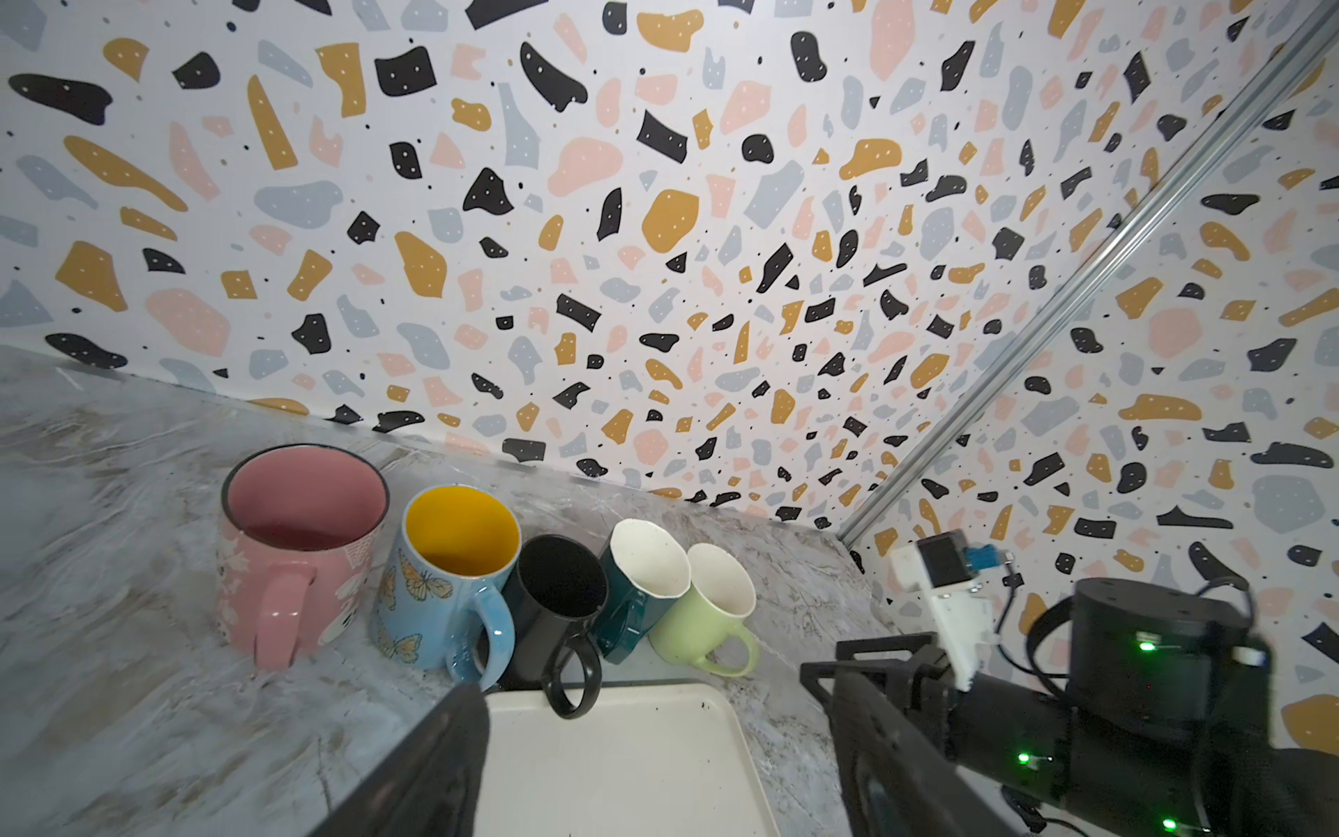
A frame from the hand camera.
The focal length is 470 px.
The pink mug at (304, 495), as compared with the green mug at (713, 608), is found further to the left in the image.
To place the blue mug at (457, 536) at the green mug at (713, 608), the robot would have to move it horizontally to the right in the image.
Given the location of the black mug at (555, 591), the move that brings the blue mug at (457, 536) there in camera terms is 6.9 cm right, 5.5 cm down and 4.5 cm forward.
